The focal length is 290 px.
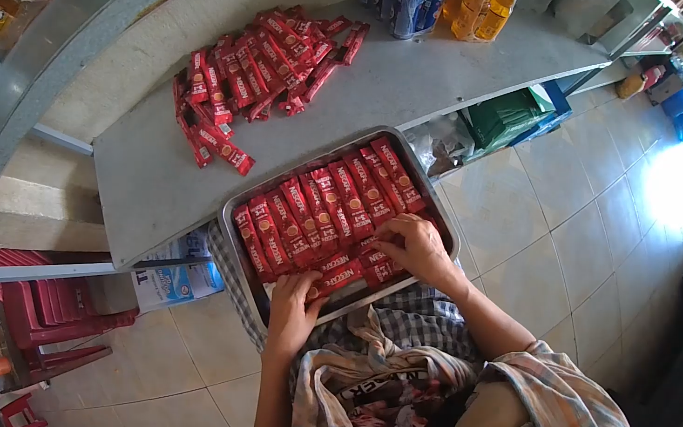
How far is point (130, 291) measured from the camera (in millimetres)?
1115

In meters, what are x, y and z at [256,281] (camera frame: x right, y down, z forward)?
(-0.143, 0.114, 0.459)

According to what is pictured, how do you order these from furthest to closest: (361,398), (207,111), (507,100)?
(507,100) → (207,111) → (361,398)

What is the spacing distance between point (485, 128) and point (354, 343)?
72.8 centimetres

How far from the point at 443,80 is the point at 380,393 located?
549mm

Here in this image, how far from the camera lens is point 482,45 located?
0.511 metres

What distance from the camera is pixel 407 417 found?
22.9 cm

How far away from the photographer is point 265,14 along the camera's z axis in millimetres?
446

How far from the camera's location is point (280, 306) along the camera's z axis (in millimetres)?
386

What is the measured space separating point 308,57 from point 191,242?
696 mm

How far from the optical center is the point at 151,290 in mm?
778

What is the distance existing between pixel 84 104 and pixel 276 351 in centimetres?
63.9

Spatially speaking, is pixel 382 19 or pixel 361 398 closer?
pixel 361 398

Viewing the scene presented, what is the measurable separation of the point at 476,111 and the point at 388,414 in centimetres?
84.8

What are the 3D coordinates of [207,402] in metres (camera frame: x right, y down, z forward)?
(-0.558, 0.797, 0.917)

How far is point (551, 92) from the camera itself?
0.811 meters

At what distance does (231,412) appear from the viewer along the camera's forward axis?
0.907 m

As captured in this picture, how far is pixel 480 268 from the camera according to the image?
38.94 inches

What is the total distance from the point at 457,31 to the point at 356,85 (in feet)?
0.887

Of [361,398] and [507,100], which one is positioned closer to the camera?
[361,398]

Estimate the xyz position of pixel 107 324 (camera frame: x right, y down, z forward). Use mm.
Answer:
(-888, 406, 753)

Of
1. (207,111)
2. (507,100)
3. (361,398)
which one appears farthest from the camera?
(507,100)
